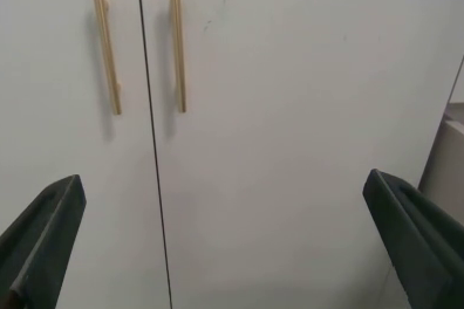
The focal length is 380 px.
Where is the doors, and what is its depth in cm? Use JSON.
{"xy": [293, 128], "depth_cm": 52.1}
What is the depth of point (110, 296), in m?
0.681
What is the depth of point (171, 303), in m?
0.705
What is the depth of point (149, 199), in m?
0.568
